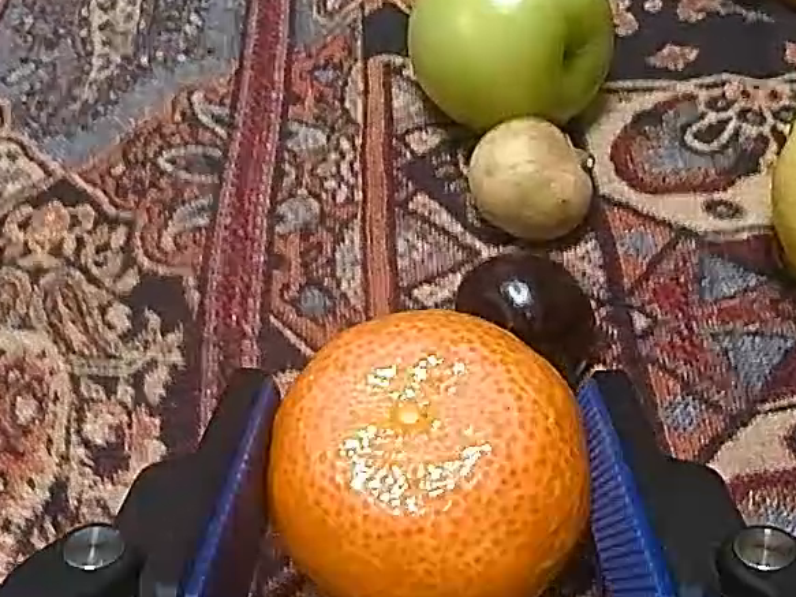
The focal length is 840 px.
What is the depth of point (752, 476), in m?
0.141
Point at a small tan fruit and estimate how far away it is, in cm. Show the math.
Location: (529, 178)
Edge pixels: (469, 196), (589, 165)
Apparent size = √((589 − 469)² + (196 − 165)²) = 124 px
Physical size ≈ 2.6 cm
Distance from the camera = focal length × physical size ÷ apparent size = 840 × 2.6 ÷ 124 = 17.6 cm
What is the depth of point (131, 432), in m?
0.157
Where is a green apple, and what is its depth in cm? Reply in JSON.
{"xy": [509, 32], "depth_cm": 18.1}
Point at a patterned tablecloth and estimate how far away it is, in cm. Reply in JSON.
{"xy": [111, 205], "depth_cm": 19.8}
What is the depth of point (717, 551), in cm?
7.6
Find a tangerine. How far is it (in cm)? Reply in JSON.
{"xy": [428, 469], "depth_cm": 9.8}
